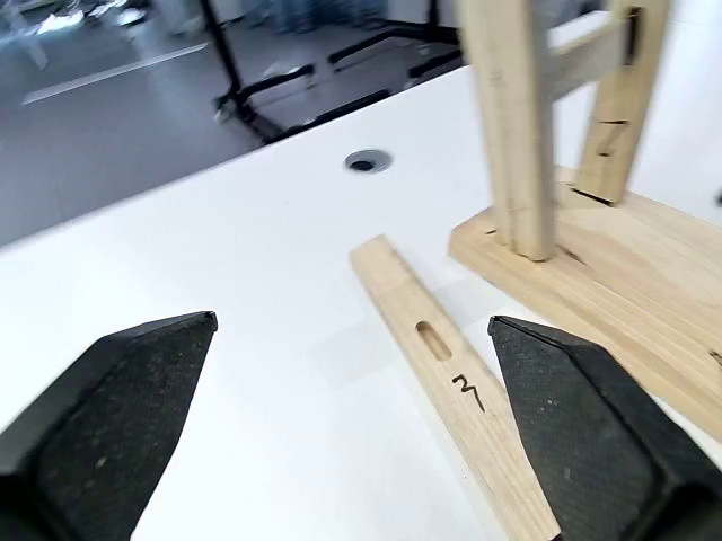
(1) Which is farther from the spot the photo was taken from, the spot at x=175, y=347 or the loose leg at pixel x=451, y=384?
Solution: the loose leg at pixel x=451, y=384
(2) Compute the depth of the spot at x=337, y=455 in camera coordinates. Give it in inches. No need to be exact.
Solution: ~8 inches
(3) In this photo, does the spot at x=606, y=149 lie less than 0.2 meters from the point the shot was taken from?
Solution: no
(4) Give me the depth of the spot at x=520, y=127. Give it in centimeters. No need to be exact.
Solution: ~18 centimeters
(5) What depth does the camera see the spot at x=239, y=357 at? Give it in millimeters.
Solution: ~241 millimeters
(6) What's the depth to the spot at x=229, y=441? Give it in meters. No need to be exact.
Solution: ~0.20 meters
